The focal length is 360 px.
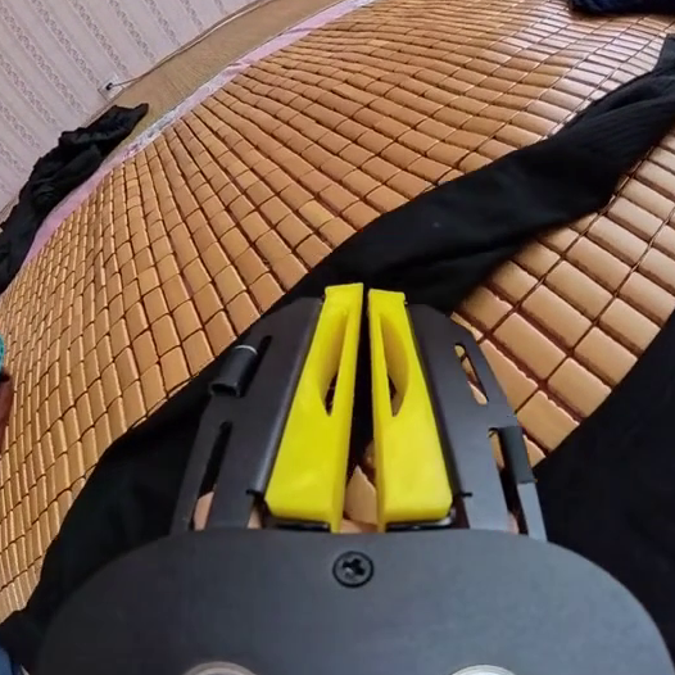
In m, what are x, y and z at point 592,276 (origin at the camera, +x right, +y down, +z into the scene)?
(0.197, -0.042, 0.234)

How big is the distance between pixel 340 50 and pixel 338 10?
1.401 ft

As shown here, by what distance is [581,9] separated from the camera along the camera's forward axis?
0.400 m

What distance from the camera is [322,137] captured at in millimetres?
469

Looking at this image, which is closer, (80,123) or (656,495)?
(656,495)

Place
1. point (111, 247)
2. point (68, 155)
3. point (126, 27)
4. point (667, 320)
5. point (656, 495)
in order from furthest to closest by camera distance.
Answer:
point (126, 27) → point (68, 155) → point (111, 247) → point (667, 320) → point (656, 495)

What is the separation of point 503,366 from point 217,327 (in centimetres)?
27.7

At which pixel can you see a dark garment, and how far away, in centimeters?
(55, 171), 91.8 centimeters

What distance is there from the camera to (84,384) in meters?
0.428

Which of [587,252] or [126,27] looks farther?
[126,27]

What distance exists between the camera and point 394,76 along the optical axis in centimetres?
48.2

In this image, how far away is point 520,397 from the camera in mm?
224

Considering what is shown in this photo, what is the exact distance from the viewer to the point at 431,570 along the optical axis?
51mm

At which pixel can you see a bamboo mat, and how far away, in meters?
[325,94], 0.530 meters

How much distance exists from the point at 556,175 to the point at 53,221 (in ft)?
4.046

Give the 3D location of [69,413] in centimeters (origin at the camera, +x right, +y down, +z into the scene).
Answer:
(-36.2, 11.3, 41.6)

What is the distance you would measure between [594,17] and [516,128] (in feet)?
1.419

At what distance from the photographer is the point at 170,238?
1.639 ft

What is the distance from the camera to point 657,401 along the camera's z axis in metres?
0.173
